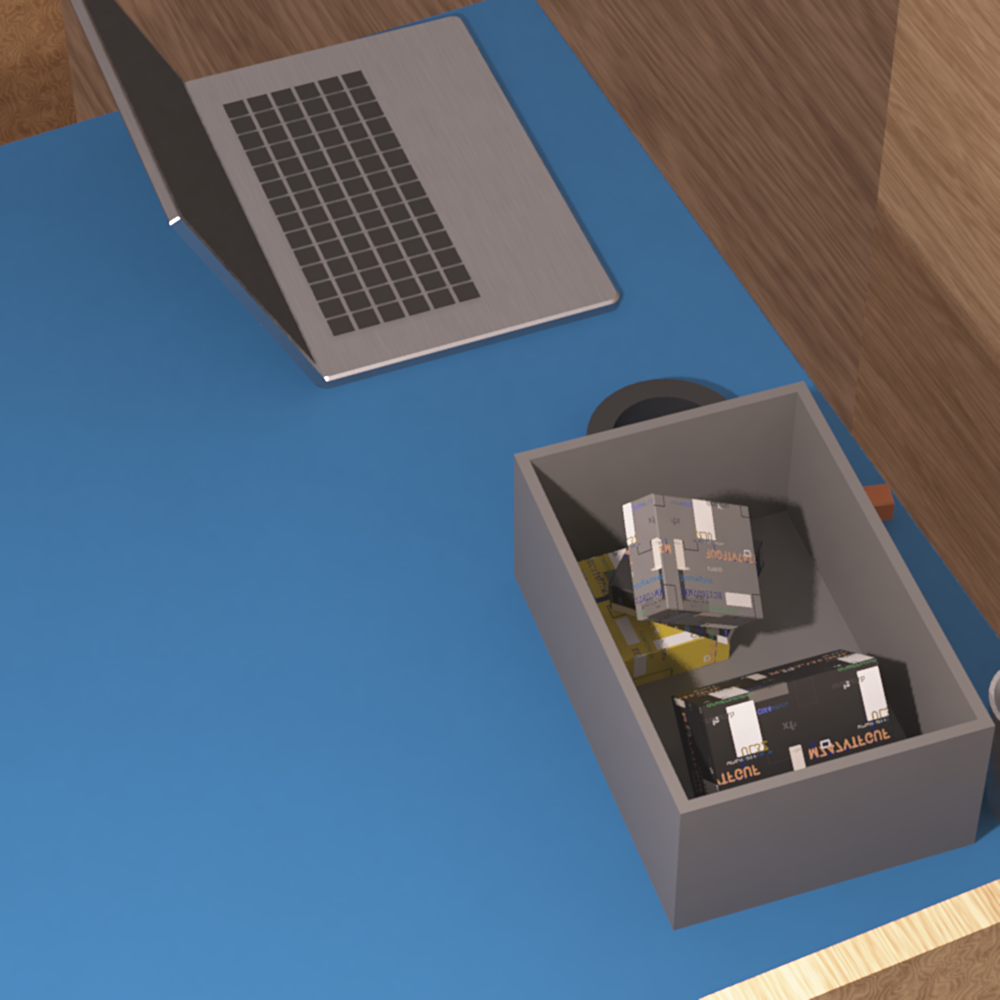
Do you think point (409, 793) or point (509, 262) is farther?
point (509, 262)

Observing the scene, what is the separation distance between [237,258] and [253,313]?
0.048 meters

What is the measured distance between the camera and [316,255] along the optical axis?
2353mm

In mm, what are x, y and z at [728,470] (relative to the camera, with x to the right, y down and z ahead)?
(151, -20, 2148)

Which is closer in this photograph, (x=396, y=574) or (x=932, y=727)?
(x=932, y=727)

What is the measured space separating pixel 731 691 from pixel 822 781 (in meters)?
0.105

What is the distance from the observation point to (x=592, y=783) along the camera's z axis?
6.733ft

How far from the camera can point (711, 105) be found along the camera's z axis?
3.755 metres

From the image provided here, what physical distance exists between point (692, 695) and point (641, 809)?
0.082 meters

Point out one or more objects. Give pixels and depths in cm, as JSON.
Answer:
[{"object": "block", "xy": [881, 500], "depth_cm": 218.6}, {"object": "laptop", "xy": [358, 194], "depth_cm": 239.7}]

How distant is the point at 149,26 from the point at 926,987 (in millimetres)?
2581

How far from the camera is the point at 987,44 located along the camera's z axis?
2.664 meters

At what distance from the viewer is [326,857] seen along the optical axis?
6.612 feet

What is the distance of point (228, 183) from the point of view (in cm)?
238.3

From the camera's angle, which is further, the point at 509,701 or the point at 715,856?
the point at 509,701

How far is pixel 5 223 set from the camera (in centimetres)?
239.6

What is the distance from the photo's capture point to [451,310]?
231.6 cm

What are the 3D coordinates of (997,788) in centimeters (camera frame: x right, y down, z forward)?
(30.8, 17.8, 200.7)
